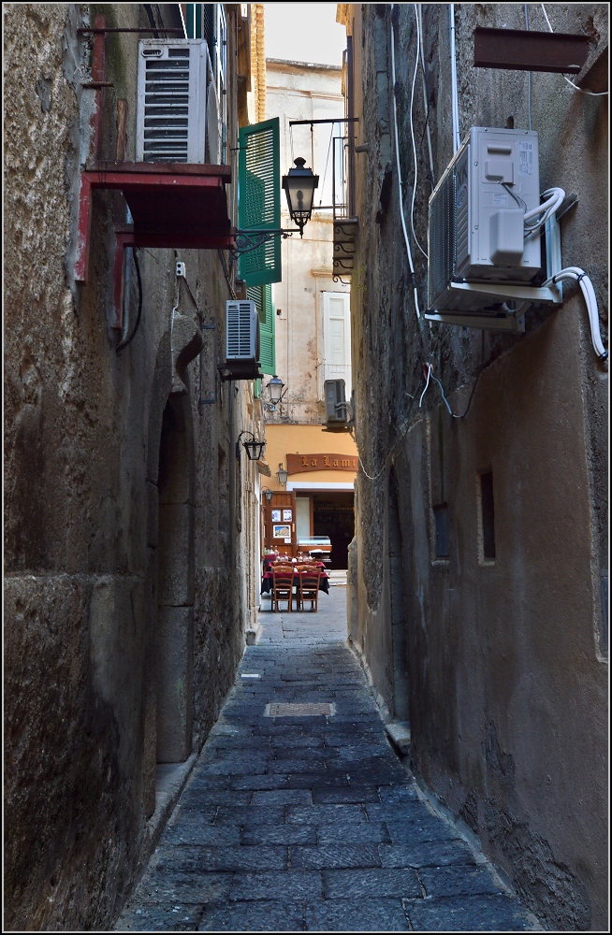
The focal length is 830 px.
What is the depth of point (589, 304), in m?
2.46
